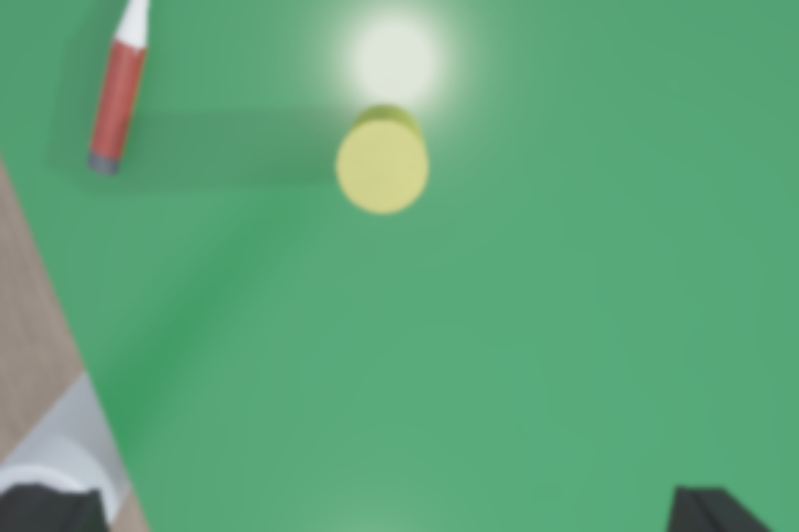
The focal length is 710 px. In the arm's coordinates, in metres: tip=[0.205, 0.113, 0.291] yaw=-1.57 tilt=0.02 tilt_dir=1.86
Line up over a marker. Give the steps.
Marker: pixel (119, 86)
Going straight down, the gripper lands at: (396, 183)
Offset right in the picture ≈ -0.152 m
Offset up in the picture ≈ 0.039 m
Picture right, in the arm's axes = (cos(yaw), sin(yaw)) = (cos(-1.57), sin(-1.57)) = (0.001, -1.000)
Picture up, in the arm's axes = (-sin(yaw), cos(yaw)) = (1.000, 0.001)
Move = offset right × picture right + offset up × picture up = -0.152 × (0.001, -1.000) + 0.039 × (1.000, 0.001) = (0.039, 0.152) m
Target = tip + move = (0.205, 0.113) + (0.039, 0.152) = (0.244, 0.265) m
Length of the move = √(0.039² + 0.152²) = 0.157 m
Lined up before the move (within 0.02 m)? 0.157 ≥ 0.02, so no
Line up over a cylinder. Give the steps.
Cylinder: pixel (384, 158)
Going straight down, the gripper lands at: (396, 183)
Offset right in the picture ≈ -0.006 m
Offset up in the picture ≈ 0.012 m
Picture right, in the arm's axes = (cos(yaw), sin(yaw)) = (cos(-1.57), sin(-1.57)) = (0.001, -1.000)
Picture up, in the arm's axes = (-sin(yaw), cos(yaw)) = (1.000, 0.001)
Move = offset right × picture right + offset up × picture up = -0.006 × (0.001, -1.000) + 0.012 × (1.000, 0.001) = (0.012, 0.006) m
Target = tip + move = (0.205, 0.113) + (0.012, 0.006) = (0.217, 0.119) m
Length of the move = √(0.012² + 0.006²) = 0.013 m
Lined up before the move (within 0.02 m)? 0.013 < 0.02, so yes
